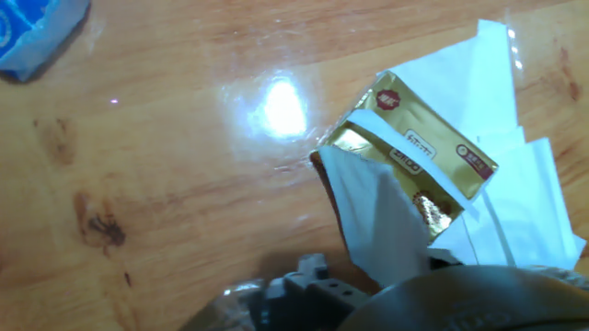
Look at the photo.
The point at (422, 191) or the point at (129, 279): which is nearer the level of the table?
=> the point at (129, 279)
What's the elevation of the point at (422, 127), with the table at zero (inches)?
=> about 2.3 in
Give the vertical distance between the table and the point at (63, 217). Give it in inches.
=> about 0.0 in
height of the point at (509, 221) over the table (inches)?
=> about 0.6 in
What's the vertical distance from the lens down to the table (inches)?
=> about 14.8 in
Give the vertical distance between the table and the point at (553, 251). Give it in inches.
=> about 0.6 in
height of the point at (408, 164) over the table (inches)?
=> about 2.7 in
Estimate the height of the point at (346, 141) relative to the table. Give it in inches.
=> about 2.3 in
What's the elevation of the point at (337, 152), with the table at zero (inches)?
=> about 2.5 in
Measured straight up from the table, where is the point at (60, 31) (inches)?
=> about 0.7 in
